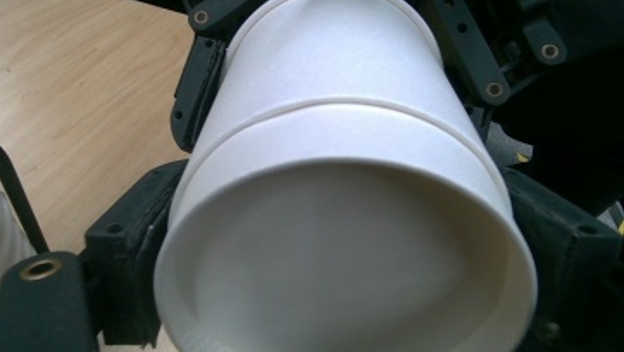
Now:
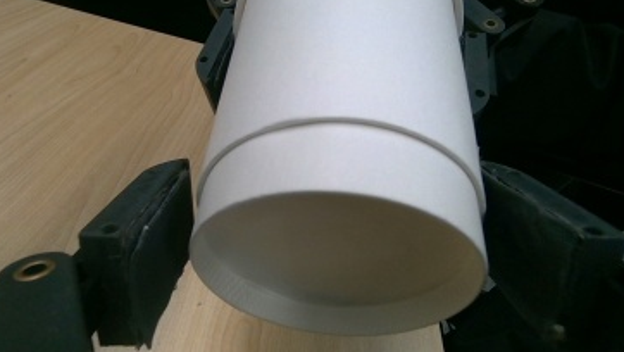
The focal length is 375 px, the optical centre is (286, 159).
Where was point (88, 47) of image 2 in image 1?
[149, 37]
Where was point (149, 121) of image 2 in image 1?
hidden
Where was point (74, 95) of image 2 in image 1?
[136, 84]
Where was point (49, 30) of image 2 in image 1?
[115, 21]
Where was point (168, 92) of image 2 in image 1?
hidden
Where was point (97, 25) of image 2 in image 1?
[158, 15]
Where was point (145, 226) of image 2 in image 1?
on the gripper
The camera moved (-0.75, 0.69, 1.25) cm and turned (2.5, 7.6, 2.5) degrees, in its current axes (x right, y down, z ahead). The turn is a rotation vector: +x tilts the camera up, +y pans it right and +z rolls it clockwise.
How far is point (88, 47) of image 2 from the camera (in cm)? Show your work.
Match in image 1: (149, 37)
Lens distortion: small
Corrected for the turn = (149, 37) rotated by (-2.5, -7.6, -2.5) degrees = (86, 56)
Shift in y = 56 - 47 = 9 px, too small to triangulate
Depth ~ 42.1 cm
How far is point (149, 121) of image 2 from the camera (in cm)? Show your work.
Match in image 1: hidden, so can't triangulate
Depth ~ 35.0 cm
